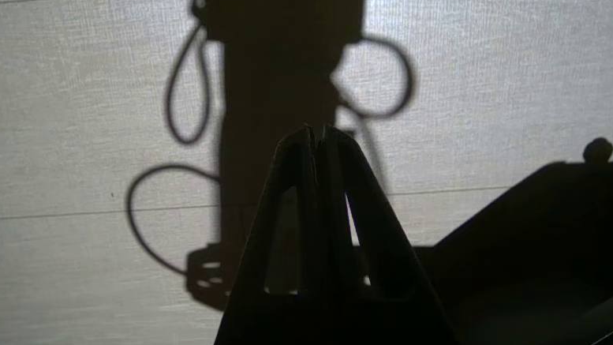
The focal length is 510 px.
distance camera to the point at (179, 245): 50.1 cm
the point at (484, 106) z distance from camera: 45.5 cm
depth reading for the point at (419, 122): 45.8 cm
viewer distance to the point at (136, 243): 49.9 cm
